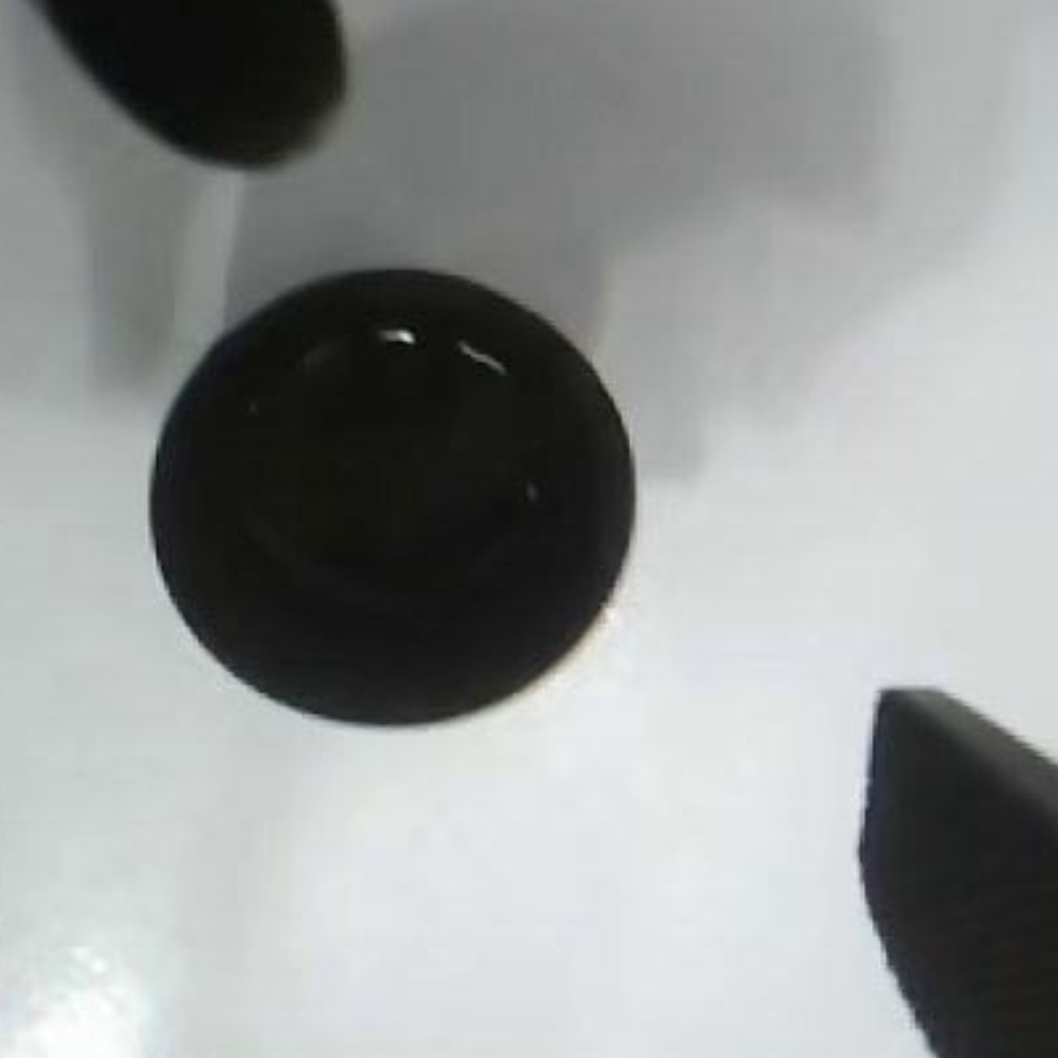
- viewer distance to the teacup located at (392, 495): 16.6 centimetres.
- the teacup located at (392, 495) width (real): 5.9 centimetres.
